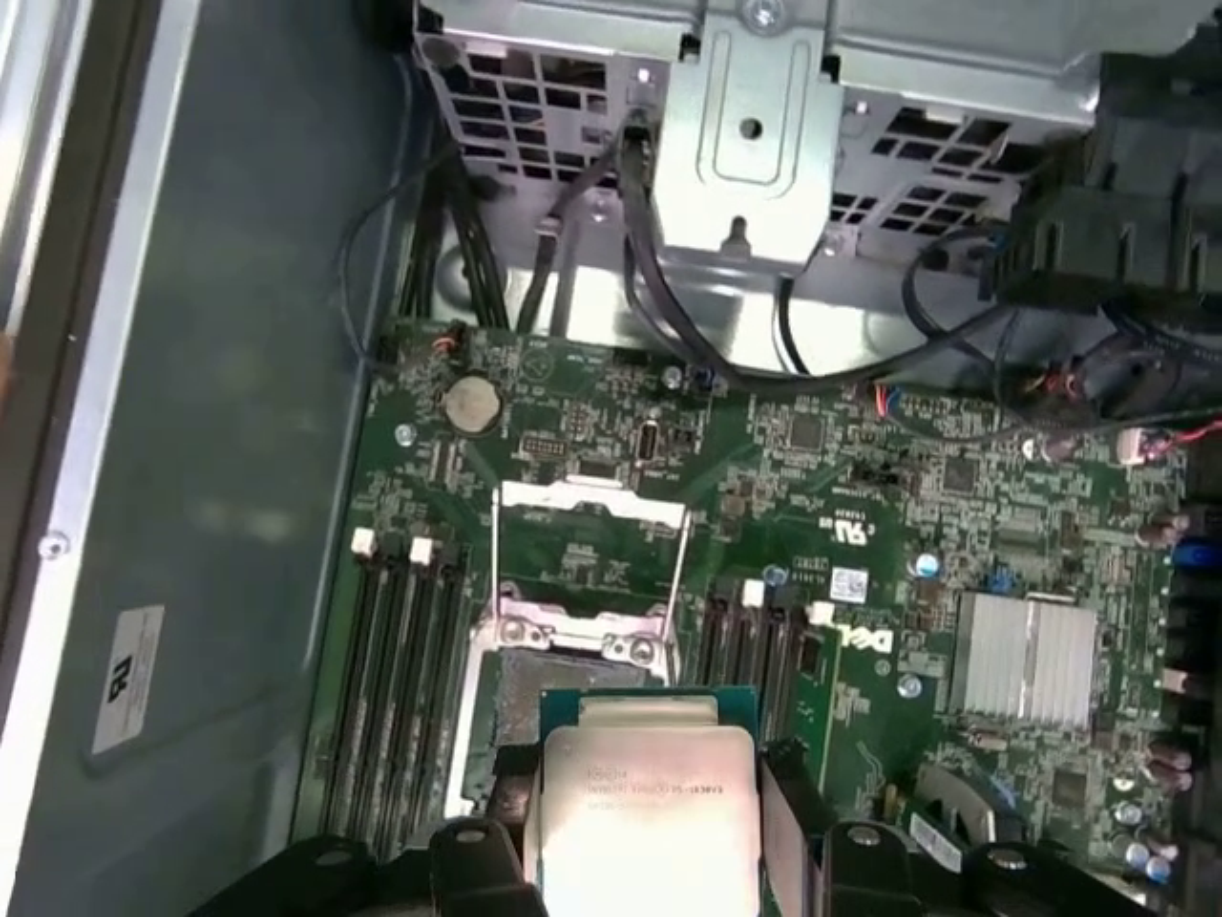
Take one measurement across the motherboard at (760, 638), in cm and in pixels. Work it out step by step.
Real span ≈ 30.2 cm
Endpoints: (334, 577), (1160, 696)
Span in pixels = √((1160 - 334)² + (696 - 577)²) = 835 px
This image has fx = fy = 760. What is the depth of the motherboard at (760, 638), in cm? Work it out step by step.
Distance = focal length × real span / span in pixels = 760 × 30.2 / 835 = 27.5 cm
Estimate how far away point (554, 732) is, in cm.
15.1
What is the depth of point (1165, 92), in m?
0.205
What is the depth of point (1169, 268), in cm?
20.9
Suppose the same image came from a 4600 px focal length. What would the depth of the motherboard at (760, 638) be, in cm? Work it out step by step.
Distance = focal length × real span / span in pixels = 4600 × 30.2 / 835 = 166.4 cm
